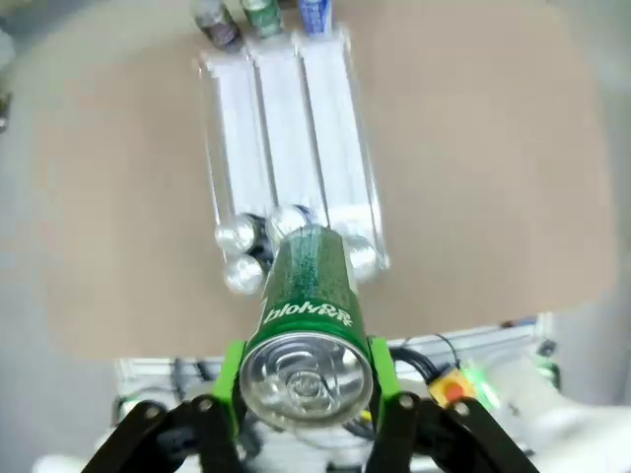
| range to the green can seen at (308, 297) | 139 mm |
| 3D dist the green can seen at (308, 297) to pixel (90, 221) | 639 mm |
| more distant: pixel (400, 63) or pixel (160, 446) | Pixel (400, 63) |
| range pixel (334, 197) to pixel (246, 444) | 591 mm |
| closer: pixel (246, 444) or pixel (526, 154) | Pixel (526, 154) |
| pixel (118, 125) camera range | 578 mm |
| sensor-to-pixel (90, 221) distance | 601 mm |
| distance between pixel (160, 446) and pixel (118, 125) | 656 mm |
